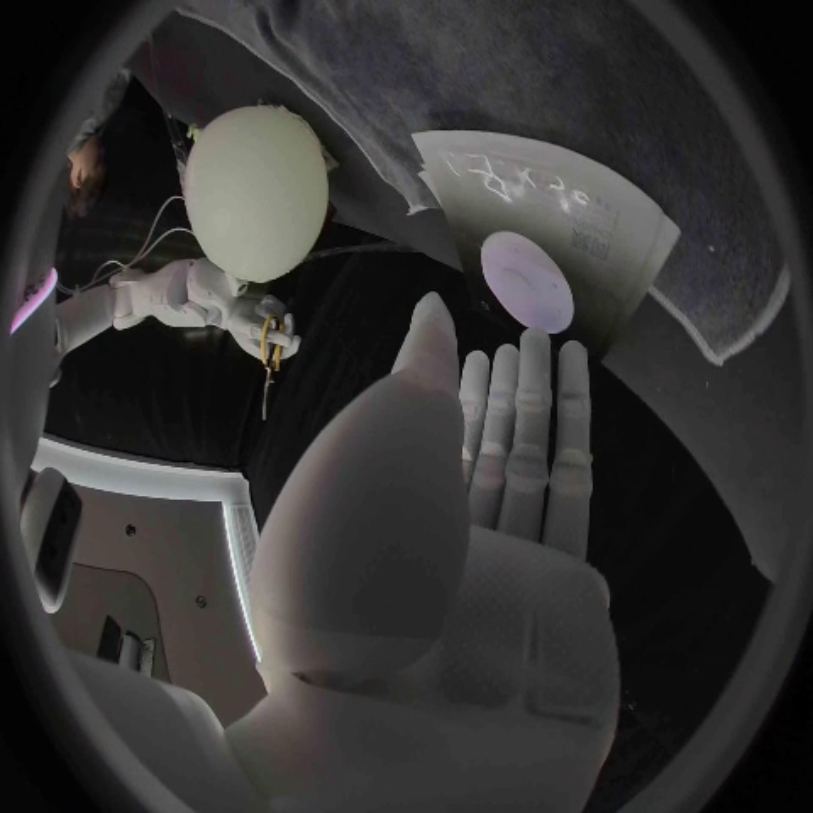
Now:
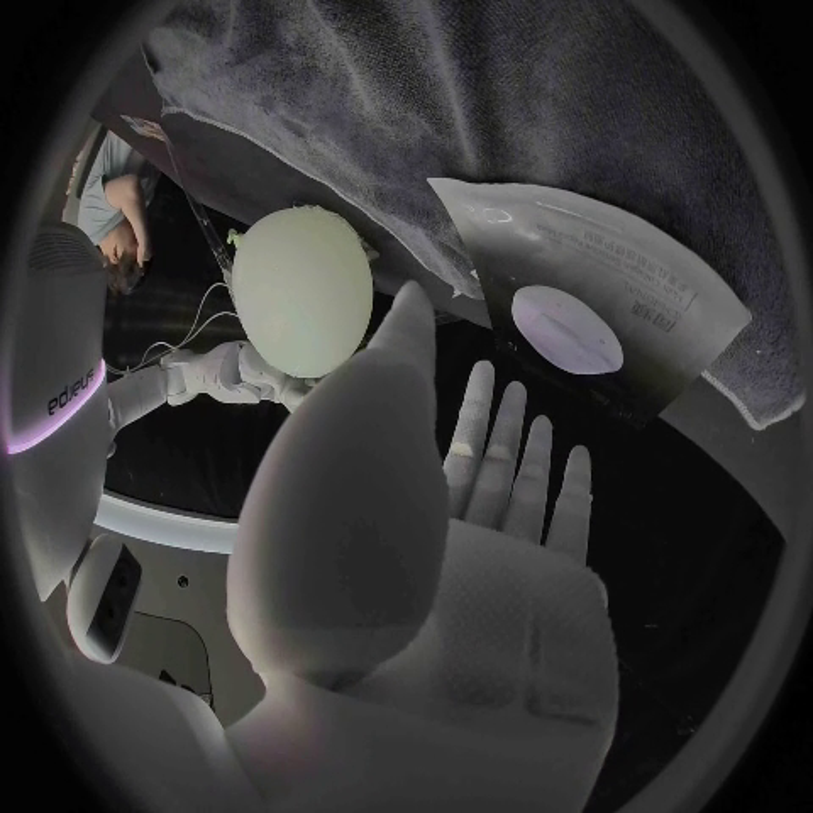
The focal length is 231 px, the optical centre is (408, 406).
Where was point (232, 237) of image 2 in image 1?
[192, 132]
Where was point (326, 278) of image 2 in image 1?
[279, 176]
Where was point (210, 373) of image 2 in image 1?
[158, 293]
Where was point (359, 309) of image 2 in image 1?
[310, 212]
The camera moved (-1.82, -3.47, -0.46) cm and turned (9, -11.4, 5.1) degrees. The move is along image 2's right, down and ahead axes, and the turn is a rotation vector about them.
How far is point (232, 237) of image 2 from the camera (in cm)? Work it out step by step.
Match in image 1: (192, 132)
Lens distortion: too large to triangulate
Depth ~ 18.8 cm
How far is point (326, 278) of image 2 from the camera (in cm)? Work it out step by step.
Match in image 1: (279, 176)
Lens distortion: too large to triangulate
Depth ~ 20.6 cm
